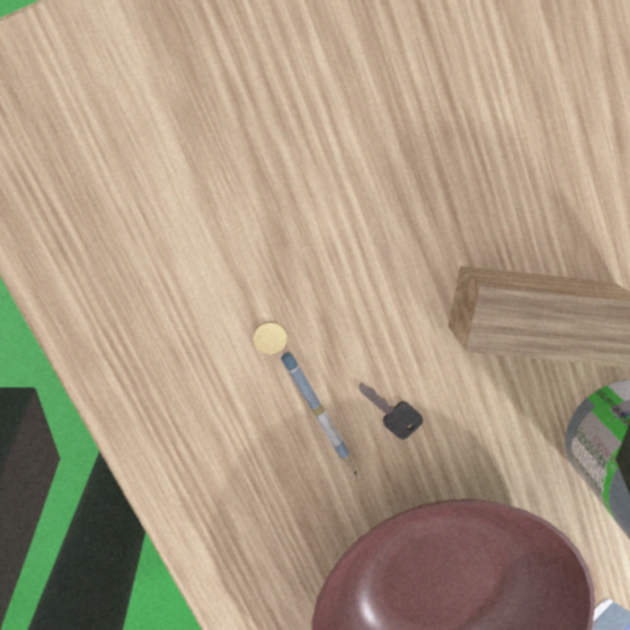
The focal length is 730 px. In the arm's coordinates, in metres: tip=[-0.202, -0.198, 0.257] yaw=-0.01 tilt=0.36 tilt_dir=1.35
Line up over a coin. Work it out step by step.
Coin: at (269, 337)
Spot straight below the gripper: (279, 165)
Error right in the image ≈ -0.008 m
Error up in the image ≈ -0.098 m
Image right, in the arm's axes = (cos(yaw), sin(yaw)) = (cos(-0.01), sin(-0.01)) = (1.000, -0.010)
Image up, in the arm's axes = (-sin(yaw), cos(yaw)) = (0.010, 1.000)
Move = error right × image right + error up × image up = -0.008 × (1.000, -0.010) + (-0.098) × (0.010, 1.000) = (-0.009, -0.098) m
Goal = tip + move = (-0.202, -0.198) + (-0.009, -0.098) = (-0.211, -0.296) m
Length of the move = √((-0.009)² + (-0.098)²) = 0.098 m
Already lined up (within 0.02 m)? 0.098 ≥ 0.02, so no
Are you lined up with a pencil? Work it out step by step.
Pencil: at (318, 408)
Spot straight below the gripper: (279, 165)
Error right in the image ≈ 0.019 m
Error up in the image ≈ -0.143 m
Image right, in the arm's axes = (cos(yaw), sin(yaw)) = (cos(-0.01), sin(-0.01)) = (1.000, -0.010)
Image up, in the arm's axes = (-sin(yaw), cos(yaw)) = (0.010, 1.000)
Move = error right × image right + error up × image up = 0.019 × (1.000, -0.010) + (-0.143) × (0.010, 1.000) = (0.018, -0.143) m
Goal = tip + move = (-0.202, -0.198) + (0.018, -0.143) = (-0.184, -0.341) m
Length of the move = √(0.018² + (-0.143)²) = 0.144 m
Lined up (within 0.02 m)? 0.144 ≥ 0.02, so no
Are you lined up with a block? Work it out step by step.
Block: at (546, 316)
Spot straight below the gripper: (279, 165)
Error right in the image ≈ 0.139 m
Error up in the image ≈ -0.078 m
Image right, in the arm's axes = (cos(yaw), sin(yaw)) = (cos(-0.01), sin(-0.01)) = (1.000, -0.010)
Image up, in the arm's axes = (-sin(yaw), cos(yaw)) = (0.010, 1.000)
Move = error right × image right + error up × image up = 0.139 × (1.000, -0.010) + (-0.078) × (0.010, 1.000) = (0.138, -0.079) m
Goal = tip + move = (-0.202, -0.198) + (0.138, -0.079) = (-0.064, -0.277) m
Length of the move = √(0.138² + (-0.079)²) = 0.159 m
Lined up (within 0.02 m)? 0.159 ≥ 0.02, so no
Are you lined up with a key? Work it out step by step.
Key: at (395, 414)
Spot straight below the gripper: (279, 165)
Error right in the image ≈ 0.067 m
Error up in the image ≈ -0.150 m
Image right, in the arm's axes = (cos(yaw), sin(yaw)) = (cos(-0.01), sin(-0.01)) = (1.000, -0.010)
Image up, in the arm's axes = (-sin(yaw), cos(yaw)) = (0.010, 1.000)
Move = error right × image right + error up × image up = 0.067 × (1.000, -0.010) + (-0.150) × (0.010, 1.000) = (0.066, -0.151) m
Goal = tip + move = (-0.202, -0.198) + (0.066, -0.151) = (-0.136, -0.349) m
Length of the move = √(0.066² + (-0.151)²) = 0.165 m
Lined up (within 0.02 m)? 0.165 ≥ 0.02, so no
